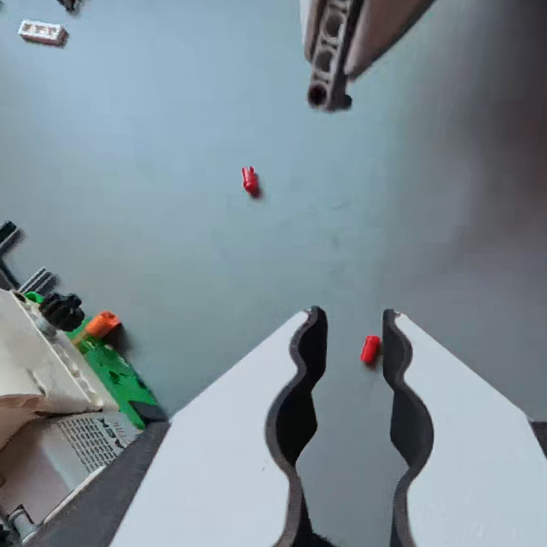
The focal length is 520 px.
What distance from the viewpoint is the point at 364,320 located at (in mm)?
195

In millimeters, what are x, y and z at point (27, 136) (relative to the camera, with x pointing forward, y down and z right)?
(289, -59, -111)

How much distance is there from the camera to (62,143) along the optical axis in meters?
0.279

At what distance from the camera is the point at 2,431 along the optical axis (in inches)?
5.87

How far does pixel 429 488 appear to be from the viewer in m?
0.074

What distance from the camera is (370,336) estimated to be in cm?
18.8

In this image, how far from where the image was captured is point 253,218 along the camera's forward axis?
0.749ft

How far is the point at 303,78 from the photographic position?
24.5 centimetres

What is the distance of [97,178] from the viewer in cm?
26.5

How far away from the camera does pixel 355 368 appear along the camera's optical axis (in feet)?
0.621
